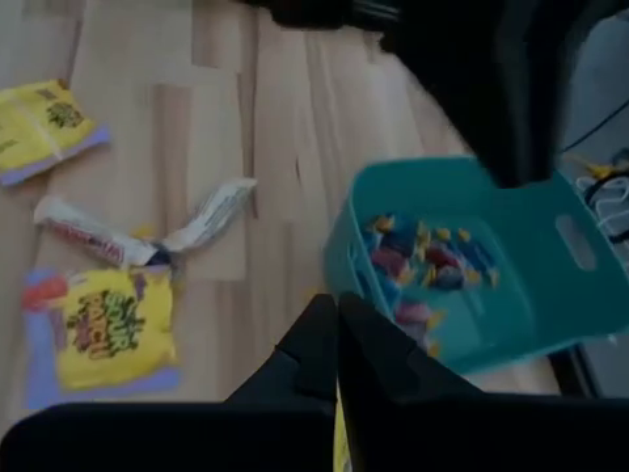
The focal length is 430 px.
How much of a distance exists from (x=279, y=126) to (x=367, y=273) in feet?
0.602

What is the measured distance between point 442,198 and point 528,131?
0.198 meters

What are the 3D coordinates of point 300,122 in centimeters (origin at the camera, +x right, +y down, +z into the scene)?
(-1.3, -10.2, 38.8)

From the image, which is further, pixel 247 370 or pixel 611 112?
pixel 611 112

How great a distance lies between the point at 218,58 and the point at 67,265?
233 millimetres

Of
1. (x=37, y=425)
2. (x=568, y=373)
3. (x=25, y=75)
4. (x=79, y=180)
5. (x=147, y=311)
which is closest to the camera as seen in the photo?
(x=37, y=425)

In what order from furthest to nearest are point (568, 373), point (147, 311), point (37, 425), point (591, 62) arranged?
point (591, 62), point (568, 373), point (147, 311), point (37, 425)

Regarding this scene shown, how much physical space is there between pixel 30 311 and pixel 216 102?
0.221m

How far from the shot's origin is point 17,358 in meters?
0.227

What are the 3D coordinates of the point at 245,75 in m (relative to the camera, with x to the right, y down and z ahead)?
(-0.064, -0.148, 0.391)

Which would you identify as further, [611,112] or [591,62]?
[591,62]

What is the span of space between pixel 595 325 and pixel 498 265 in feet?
0.276

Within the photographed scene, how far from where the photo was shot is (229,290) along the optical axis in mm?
292

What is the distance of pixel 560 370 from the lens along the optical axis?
1.161ft

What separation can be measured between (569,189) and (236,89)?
0.287m

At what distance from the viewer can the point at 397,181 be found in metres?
0.313

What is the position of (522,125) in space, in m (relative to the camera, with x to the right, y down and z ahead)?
(0.077, -0.041, 0.163)

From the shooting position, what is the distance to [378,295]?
240 millimetres

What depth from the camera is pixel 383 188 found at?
1.022 ft

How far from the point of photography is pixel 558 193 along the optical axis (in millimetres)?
354

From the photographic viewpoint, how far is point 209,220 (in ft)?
0.962

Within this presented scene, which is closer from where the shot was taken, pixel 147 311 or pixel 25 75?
pixel 147 311

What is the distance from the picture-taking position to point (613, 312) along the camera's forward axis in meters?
0.317
